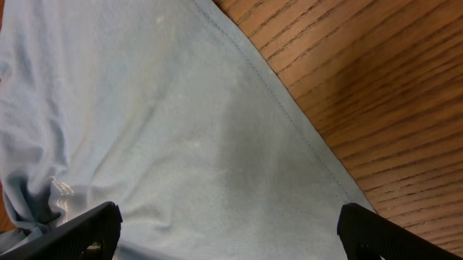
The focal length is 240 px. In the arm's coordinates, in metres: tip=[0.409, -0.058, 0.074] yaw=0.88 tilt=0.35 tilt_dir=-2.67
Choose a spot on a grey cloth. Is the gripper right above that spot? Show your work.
Grey cloth: at (155, 123)
Where the gripper would land: (266, 146)
Offset right in the picture ~ -0.094 m
Offset up in the picture ~ 0.008 m
Picture right, in the arm's axes = (cos(yaw), sin(yaw)) = (cos(0.88), sin(0.88)) = (0.637, 0.771)
Picture up, in the arm's axes = (-sin(yaw), cos(yaw)) = (-0.771, 0.637)
Move = offset right * picture right + offset up * picture up = -0.094 * (0.637, 0.771) + 0.008 * (-0.771, 0.637) = (-0.066, -0.067) m
Target = tip + move = (0.409, -0.058) + (-0.066, -0.067) = (0.343, -0.125) m
Distance to move = sqrt((-0.066)**2 + (-0.067)**2) = 0.094 m
Lined up (within 0.02 m)? 0.094 >= 0.02, so no
